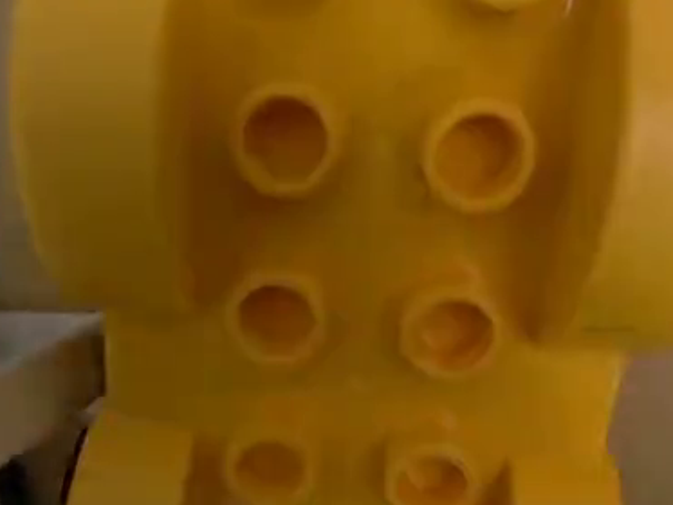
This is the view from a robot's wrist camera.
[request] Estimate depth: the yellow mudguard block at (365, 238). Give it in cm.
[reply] 6.3 centimetres
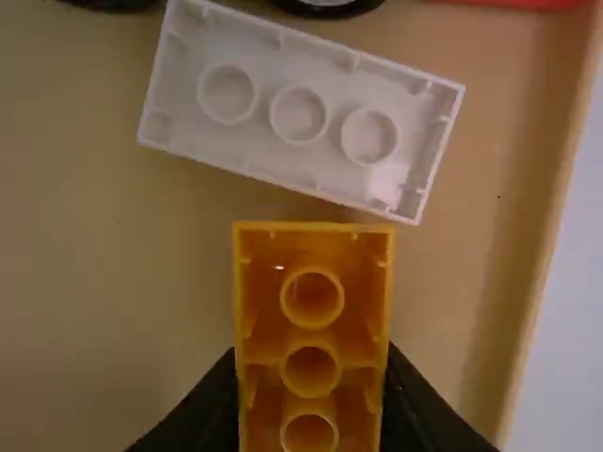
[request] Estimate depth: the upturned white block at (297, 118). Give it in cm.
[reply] 7.9 centimetres
